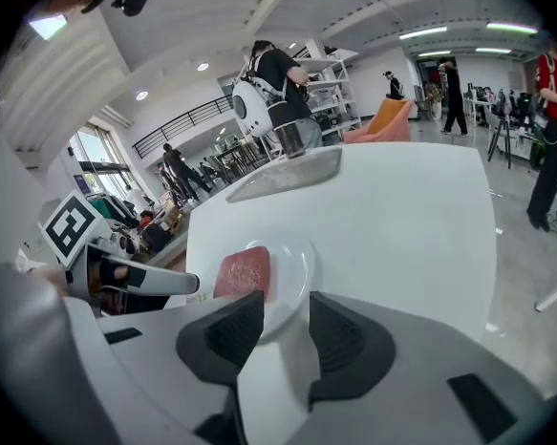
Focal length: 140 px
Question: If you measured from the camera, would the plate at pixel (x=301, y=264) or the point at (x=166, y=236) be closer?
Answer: The plate at pixel (x=301, y=264).

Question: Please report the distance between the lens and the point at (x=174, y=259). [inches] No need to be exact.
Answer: 73 in.

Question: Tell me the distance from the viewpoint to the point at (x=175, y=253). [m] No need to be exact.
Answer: 1.92 m.

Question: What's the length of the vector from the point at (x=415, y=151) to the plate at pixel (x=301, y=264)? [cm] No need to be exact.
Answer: 36 cm.

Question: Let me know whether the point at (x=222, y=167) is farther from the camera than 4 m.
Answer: Nope.

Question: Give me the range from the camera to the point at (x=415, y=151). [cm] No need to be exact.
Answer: 23 cm.

